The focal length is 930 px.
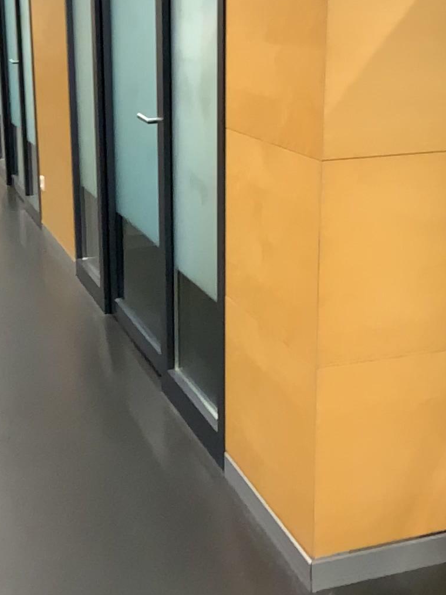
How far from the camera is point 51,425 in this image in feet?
10.6

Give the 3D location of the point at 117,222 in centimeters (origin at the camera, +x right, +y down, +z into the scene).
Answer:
(-47, -33, 411)

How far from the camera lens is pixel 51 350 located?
3884mm

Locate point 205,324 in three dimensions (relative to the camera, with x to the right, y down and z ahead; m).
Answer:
(-0.06, 0.09, 3.08)

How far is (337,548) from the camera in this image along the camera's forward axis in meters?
2.42

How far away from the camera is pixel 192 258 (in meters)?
3.14

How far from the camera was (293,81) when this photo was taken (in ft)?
6.85

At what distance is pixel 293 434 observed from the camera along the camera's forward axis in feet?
7.54

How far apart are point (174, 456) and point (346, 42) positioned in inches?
60.5

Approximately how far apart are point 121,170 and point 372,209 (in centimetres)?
199

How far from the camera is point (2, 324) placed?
4170 millimetres

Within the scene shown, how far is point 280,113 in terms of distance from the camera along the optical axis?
7.11 ft

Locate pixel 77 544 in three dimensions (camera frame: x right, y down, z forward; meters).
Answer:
(-0.40, 0.67, 2.57)

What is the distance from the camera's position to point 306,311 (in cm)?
220
